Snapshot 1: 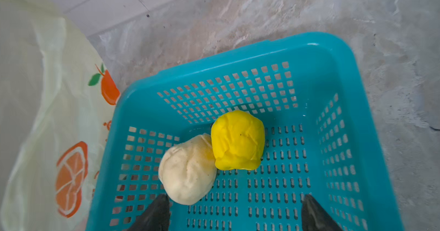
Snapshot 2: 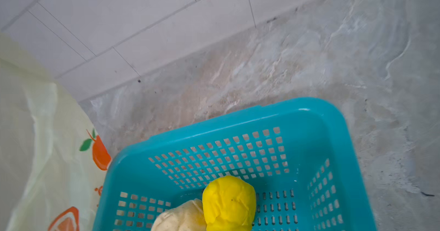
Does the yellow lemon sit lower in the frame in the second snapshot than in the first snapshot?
Yes.
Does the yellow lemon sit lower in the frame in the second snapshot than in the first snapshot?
Yes.
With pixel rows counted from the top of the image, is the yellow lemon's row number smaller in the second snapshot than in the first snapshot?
No.
